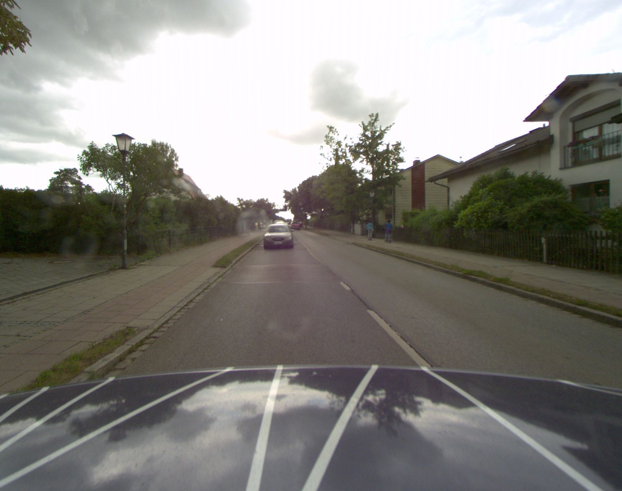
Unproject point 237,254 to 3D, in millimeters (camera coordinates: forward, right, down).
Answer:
(12803, -3508, 414)

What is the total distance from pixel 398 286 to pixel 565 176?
10847 millimetres

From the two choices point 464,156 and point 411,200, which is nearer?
point 411,200

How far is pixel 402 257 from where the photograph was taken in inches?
477

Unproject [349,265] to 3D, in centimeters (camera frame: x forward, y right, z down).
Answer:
(1070, 135, 71)

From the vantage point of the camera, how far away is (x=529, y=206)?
408 inches

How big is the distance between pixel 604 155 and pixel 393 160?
21655 mm

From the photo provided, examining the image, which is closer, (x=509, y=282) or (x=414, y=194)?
(x=509, y=282)

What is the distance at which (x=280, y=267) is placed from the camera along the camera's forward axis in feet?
33.7

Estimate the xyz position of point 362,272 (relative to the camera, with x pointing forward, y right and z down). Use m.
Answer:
(9.31, 1.55, 0.84)

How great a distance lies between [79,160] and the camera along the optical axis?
35.2ft

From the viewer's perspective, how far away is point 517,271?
9090 mm

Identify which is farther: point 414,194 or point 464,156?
point 464,156

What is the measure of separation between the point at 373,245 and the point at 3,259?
17491mm

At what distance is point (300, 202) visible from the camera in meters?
59.9

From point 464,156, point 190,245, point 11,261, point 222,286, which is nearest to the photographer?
point 222,286

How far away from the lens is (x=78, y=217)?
10748 mm

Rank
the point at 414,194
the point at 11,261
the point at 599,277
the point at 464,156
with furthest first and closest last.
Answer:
the point at 464,156 > the point at 414,194 > the point at 11,261 > the point at 599,277

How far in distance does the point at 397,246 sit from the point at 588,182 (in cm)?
821

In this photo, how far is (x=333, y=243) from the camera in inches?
830

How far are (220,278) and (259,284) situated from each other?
4.86 feet

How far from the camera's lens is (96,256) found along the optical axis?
10.7 metres

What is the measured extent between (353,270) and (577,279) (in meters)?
5.49
